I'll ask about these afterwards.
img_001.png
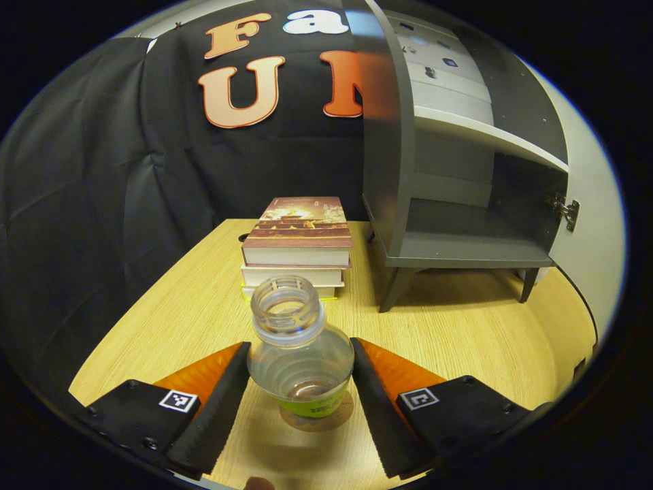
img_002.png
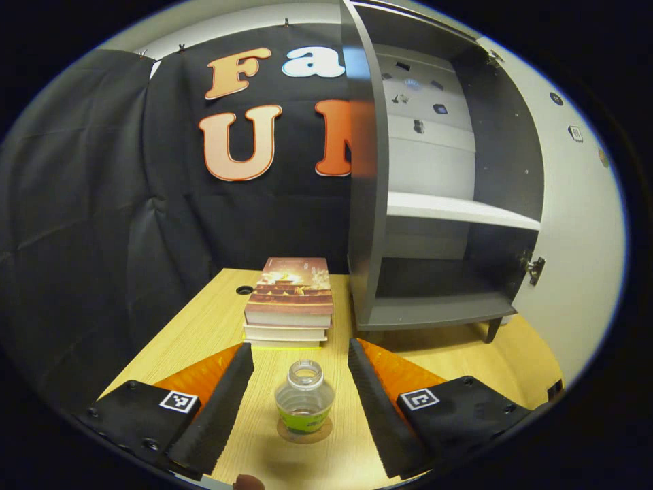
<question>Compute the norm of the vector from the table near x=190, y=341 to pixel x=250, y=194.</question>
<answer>570 mm</answer>
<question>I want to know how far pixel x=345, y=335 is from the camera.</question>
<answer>467 mm</answer>
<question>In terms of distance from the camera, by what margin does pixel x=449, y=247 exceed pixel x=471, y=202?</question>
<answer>73 mm</answer>
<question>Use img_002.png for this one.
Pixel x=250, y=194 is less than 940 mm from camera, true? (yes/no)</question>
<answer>yes</answer>
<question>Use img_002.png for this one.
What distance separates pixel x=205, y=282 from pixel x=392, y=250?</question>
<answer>833 mm</answer>
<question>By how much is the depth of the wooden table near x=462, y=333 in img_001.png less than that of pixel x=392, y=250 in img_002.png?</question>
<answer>264 mm</answer>
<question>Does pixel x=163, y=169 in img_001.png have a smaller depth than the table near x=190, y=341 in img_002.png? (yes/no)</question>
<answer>no</answer>
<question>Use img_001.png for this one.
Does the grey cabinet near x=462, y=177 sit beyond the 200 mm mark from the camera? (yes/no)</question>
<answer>yes</answer>
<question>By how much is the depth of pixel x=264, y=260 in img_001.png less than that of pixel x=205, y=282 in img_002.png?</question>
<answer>569 mm</answer>
